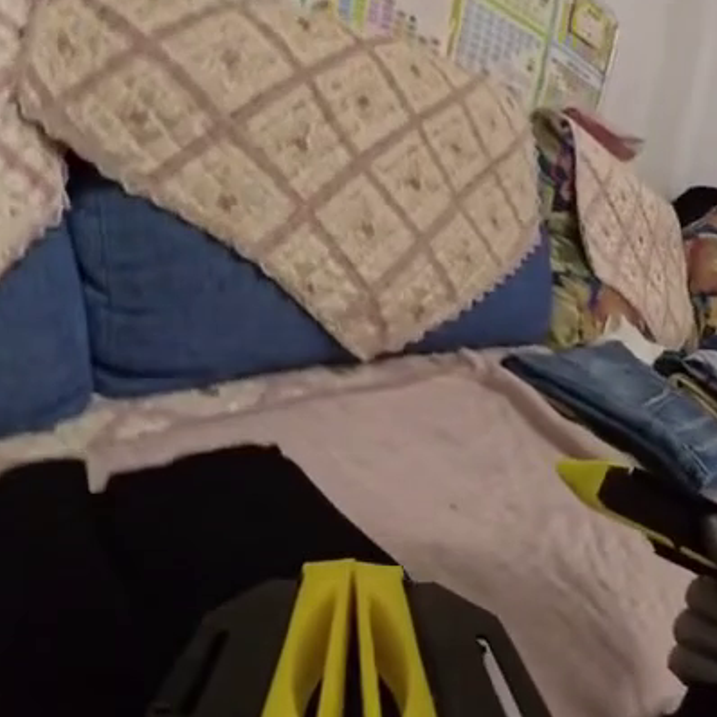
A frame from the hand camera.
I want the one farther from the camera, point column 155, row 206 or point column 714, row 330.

point column 714, row 330

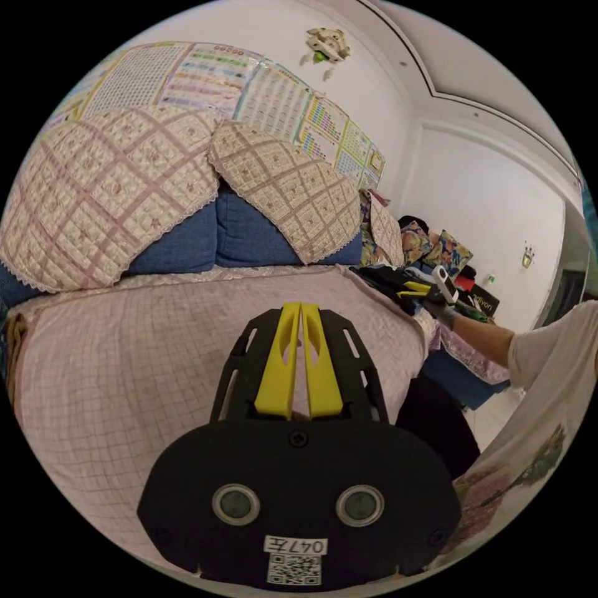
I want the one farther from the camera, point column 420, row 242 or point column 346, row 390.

point column 420, row 242

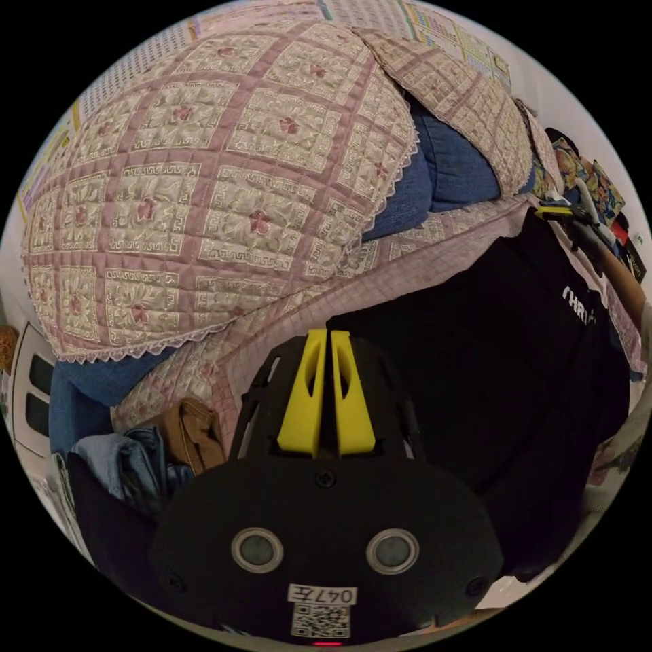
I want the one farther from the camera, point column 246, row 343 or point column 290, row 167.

point column 246, row 343

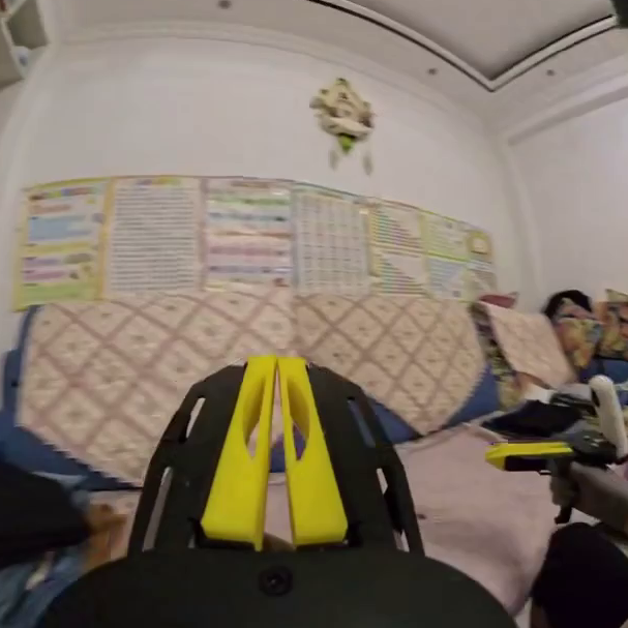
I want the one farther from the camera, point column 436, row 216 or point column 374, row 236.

point column 436, row 216

